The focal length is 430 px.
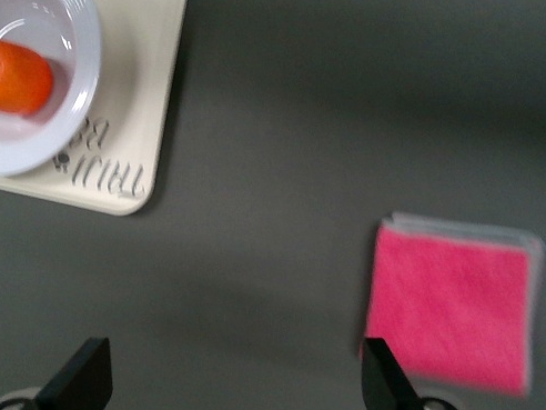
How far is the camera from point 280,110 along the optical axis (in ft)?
1.237

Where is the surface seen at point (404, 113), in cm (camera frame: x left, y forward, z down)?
(-10.8, 35.7, -7.5)

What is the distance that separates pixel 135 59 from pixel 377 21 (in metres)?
0.223

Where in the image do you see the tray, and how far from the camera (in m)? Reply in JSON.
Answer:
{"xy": [141, 43], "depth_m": 0.401}

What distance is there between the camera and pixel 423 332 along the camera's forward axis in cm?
33.7

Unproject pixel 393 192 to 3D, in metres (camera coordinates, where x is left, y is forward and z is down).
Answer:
(-0.099, 0.359, -0.010)

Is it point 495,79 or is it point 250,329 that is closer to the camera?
point 495,79

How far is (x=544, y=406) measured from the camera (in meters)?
0.338

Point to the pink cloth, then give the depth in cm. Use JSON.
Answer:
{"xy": [448, 305], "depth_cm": 33.5}

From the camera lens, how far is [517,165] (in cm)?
34.1

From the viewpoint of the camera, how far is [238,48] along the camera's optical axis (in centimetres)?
38.4

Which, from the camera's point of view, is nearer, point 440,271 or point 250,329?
point 440,271

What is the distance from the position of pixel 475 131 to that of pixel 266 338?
245mm

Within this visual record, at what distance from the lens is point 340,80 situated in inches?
14.45

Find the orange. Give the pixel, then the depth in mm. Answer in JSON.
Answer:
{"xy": [7, 77], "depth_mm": 372}

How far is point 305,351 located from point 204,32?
300mm

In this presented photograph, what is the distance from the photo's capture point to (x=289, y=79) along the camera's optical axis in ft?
1.232

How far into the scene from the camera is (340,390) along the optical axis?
368 millimetres

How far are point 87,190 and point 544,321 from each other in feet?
1.350

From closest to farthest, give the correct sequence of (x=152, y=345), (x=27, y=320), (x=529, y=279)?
(x=529, y=279)
(x=152, y=345)
(x=27, y=320)
